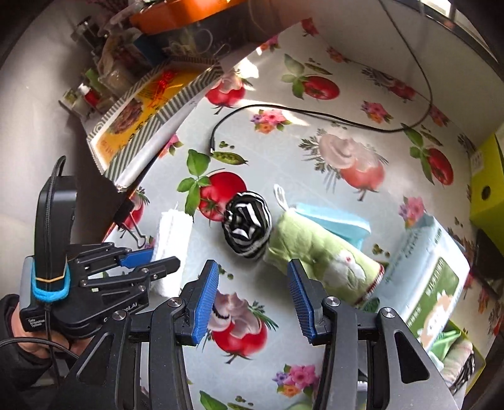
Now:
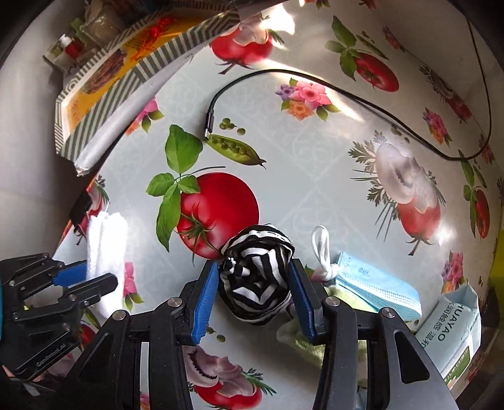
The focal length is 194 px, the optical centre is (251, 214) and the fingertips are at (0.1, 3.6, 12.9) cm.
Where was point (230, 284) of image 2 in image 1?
[230, 229]
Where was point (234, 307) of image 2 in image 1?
[234, 245]
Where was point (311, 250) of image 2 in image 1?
[276, 202]
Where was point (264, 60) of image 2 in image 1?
[241, 100]
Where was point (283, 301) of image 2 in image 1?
[263, 236]
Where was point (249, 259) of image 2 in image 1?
[237, 210]
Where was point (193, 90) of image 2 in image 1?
[200, 127]
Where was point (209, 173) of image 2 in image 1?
[215, 173]
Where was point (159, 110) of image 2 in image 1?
[180, 141]
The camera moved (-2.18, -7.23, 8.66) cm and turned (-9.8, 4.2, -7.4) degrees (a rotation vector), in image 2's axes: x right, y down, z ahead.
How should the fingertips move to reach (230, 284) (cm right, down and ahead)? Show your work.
Match in image 1: (230, 229)
Lens distortion: small
With the camera's turn undone = (230, 229) rotated by (9.8, -4.2, 7.4) degrees = (216, 192)
Parallax in y = 192 - 284 = -92 px
Pixels from centre = 192 - 214 = -22 px
Depth = (focal length × move down - pixels from centre × move ahead) / parallax = (194 × (-7.23) - (-22) × 8.66) / (-92) = (-1402.62 - (-190.52)) / (-92) = -1212.1 / (-92) = 13.2 cm
Right of the camera ≈ -1.5 cm
Down from the camera ≈ 5.0 cm
From the fingertips = (right, down, depth) - fingertips = (-1.5, 5.0, 13.2) - (0.1, 3.6, 12.9) = (-1.6, 1.4, 0.3) cm
Would closing now pinch that exact spot? maybe
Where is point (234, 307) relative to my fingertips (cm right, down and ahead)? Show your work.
Match in image 1: (234, 245)
Lens distortion: too large to triangulate
Depth by eye ≈ 12.5 cm
Right of the camera ≈ -1.2 cm
Down from the camera ≈ 6.5 cm
From the fingertips = (right, down, depth) - fingertips = (-1.2, 6.5, 12.5) - (0.1, 3.6, 12.9) = (-1.3, 2.9, -0.4) cm
Would closing now pinch that exact spot? no
